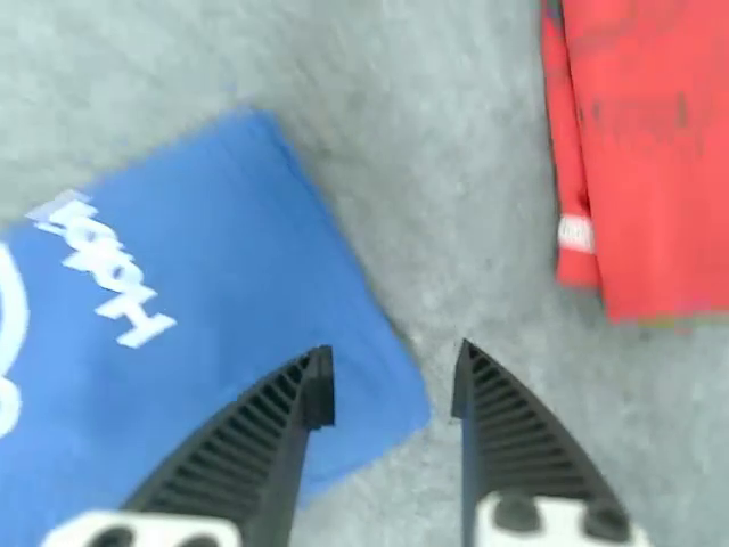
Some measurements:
### The small white tag at column 575, row 233 is how far from the camera?
A: 22.7 cm
B: 11.6 cm
A

### Depth of point column 130, row 295 from the viewer?
A: 34.8 cm
B: 21.0 cm
B

### So how far away from us is point column 341, row 358 in this picture?
A: 21.7 cm
B: 4.6 cm
C: 10.0 cm
A

### Quick one: depth of point column 494, row 331?
A: 59.8 cm
B: 95.2 cm
C: 37.5 cm
D: 23.5 cm
D

### what depth is the folded red shirt at column 650, row 148 at
A: 15.0 cm
B: 22.3 cm
B

### Work out how far the blue shirt at column 205, row 261 is from the camera's viewpoint.
A: 21.5 cm
B: 11.3 cm
A

### How far would I have to move to get from the small white tag at column 575, row 233 to the blue shirt at column 205, row 261 in a straight line?
A: 33.4 cm
B: 16.0 cm
B

### Find the distance between point column 400, row 358 and the camera.
A: 22.2 cm
B: 35.4 cm
C: 14.0 cm
D: 56.3 cm
A

